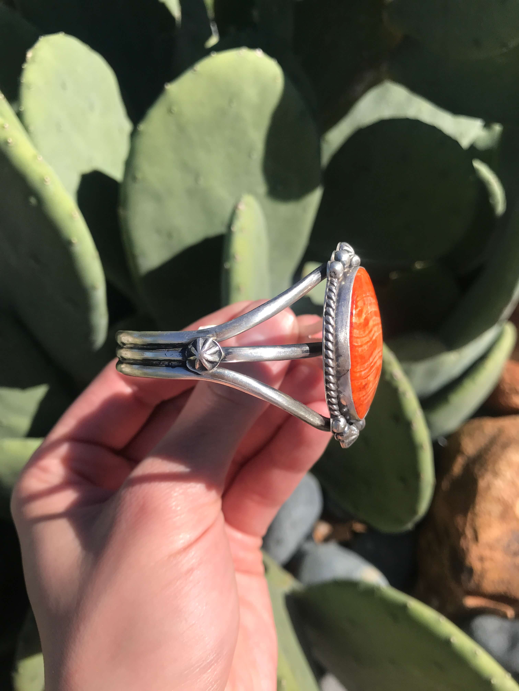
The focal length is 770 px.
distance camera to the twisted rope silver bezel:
18.9 cm
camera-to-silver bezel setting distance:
18.9 cm
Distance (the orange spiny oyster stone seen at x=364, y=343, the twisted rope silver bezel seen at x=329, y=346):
1.3 cm
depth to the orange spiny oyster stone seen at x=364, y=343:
19.9 cm
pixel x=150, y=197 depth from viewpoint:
26.3 cm
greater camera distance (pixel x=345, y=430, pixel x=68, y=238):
pixel x=68, y=238
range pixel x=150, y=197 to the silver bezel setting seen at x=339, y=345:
10.6 cm
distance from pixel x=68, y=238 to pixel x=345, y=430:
10.3 cm
